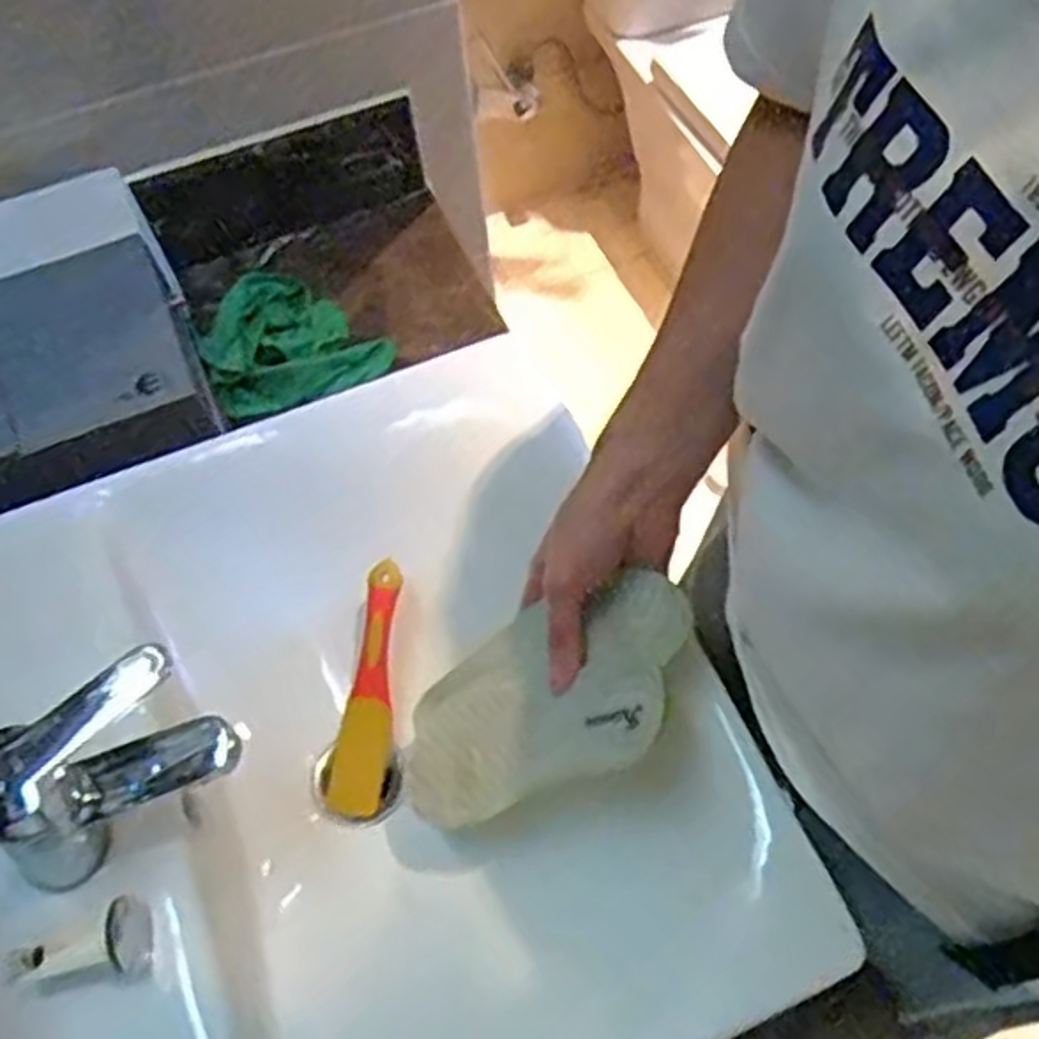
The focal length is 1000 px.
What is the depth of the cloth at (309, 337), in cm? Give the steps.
Edge pixels: (219, 404), (394, 343)
True span parallel to the image plane ≈ 15.9 cm
Apparent span = sqrt((394 - 219)^2 + (404 - 343)^2) = 185 px
Depth = focal length * true span / apparent span = 1000 * 15.9 / 185 = 85.9 cm
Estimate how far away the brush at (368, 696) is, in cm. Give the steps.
Edge pixels: (398, 568), (345, 820)
True span parallel to the image plane ≈ 17.1 cm
Apparent span = sqrt((398 - 345)^2 + (820 - 568)^2) = 258 px
Depth = focal length * true span / apparent span = 1000 * 17.1 / 258 = 66.3 cm
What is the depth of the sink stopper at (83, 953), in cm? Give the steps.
Edge pixels: (10, 956), (154, 953)
True span parallel to the image plane ≈ 7.3 cm
Apparent span = sqrt((154 - 10)^2 + (956 - 953)^2) = 144 px
Depth = focal length * true span / apparent span = 1000 * 7.3 / 144 = 50.7 cm
